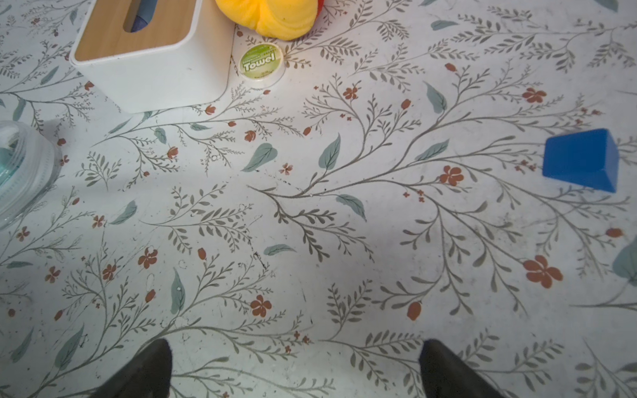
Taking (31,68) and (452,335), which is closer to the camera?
(452,335)

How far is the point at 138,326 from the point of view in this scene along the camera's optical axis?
184mm

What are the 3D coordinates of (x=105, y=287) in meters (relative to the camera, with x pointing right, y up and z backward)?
(-0.178, -0.069, -0.198)

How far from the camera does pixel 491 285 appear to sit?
6.83 inches

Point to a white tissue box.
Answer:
(153, 75)

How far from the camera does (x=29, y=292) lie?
0.20 metres

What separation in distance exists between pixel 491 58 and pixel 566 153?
97 mm

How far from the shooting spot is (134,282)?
0.20 meters

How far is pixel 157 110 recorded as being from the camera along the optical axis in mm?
264

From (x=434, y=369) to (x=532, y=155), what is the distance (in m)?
0.18

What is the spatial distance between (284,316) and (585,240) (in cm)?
19.8

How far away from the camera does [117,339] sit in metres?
0.18

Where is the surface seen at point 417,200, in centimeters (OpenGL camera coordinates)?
(7.2, -0.2, -19.9)

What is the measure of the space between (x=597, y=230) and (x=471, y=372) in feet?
0.55

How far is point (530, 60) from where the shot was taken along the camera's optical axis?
233mm

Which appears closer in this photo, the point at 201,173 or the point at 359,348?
the point at 359,348

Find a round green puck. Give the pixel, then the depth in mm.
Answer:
(261, 63), 254 mm

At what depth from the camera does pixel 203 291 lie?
0.19 metres

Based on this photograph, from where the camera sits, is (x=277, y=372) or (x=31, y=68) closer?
(x=277, y=372)
